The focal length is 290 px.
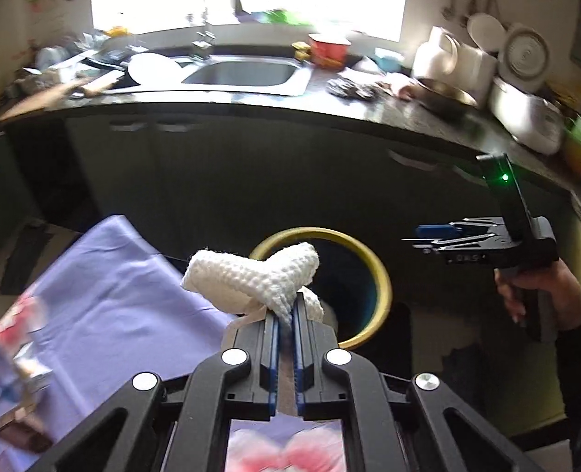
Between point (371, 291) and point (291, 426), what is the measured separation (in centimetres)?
28.2

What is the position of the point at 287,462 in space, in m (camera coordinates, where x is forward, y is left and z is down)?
(0.227, 0.001, 0.235)

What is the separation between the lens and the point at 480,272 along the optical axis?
3.028 ft

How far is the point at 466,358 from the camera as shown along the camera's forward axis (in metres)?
0.99

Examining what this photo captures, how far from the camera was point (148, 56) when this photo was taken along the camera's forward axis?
2.583 ft

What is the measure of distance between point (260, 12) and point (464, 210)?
104.3 centimetres

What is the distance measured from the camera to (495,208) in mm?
677

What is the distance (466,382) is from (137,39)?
2.09 meters

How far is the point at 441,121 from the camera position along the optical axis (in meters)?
0.65

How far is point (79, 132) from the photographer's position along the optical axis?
0.73m

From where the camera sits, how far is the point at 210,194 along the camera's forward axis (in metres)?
0.84

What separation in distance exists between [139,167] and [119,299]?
61.9cm

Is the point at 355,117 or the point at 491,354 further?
the point at 491,354

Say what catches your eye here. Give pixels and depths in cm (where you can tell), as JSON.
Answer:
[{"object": "purple flowered cloth", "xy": [101, 299], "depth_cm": 32.8}, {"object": "crumpled white paper towel", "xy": [251, 278]}, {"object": "sink", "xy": [239, 72], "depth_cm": 91.6}]

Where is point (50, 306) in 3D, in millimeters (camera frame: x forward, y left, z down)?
(293, 347, 104)

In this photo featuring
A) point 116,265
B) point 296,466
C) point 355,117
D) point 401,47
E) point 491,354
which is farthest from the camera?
point 491,354

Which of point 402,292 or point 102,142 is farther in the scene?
point 402,292

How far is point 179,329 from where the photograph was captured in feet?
1.05
